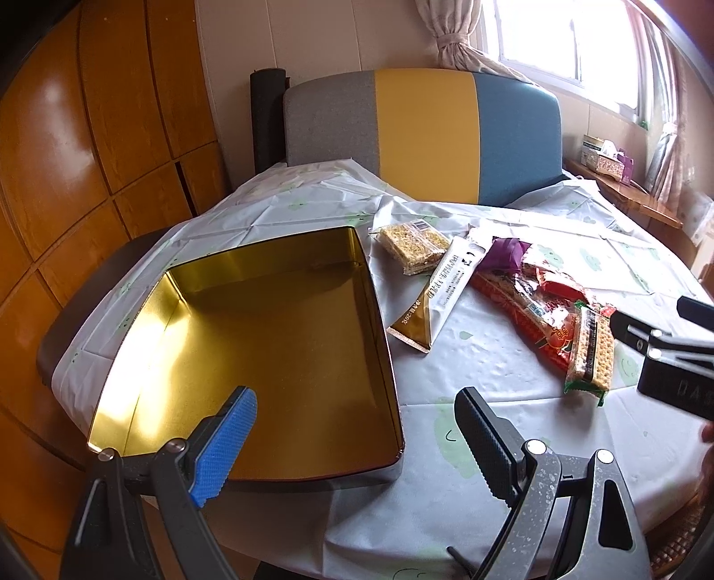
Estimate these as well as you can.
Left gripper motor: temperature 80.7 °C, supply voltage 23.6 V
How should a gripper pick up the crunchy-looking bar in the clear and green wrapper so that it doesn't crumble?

Gently, with a light grip

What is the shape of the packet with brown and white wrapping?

Long, narrow and flat

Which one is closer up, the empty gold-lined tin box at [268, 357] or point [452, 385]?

Point [452, 385]

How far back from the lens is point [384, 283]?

Roughly 31.7 cm

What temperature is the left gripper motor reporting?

The left gripper motor is reporting 80.7 °C.

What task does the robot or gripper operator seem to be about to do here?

It seems to be about packing the wrapped snacks into the empty container.

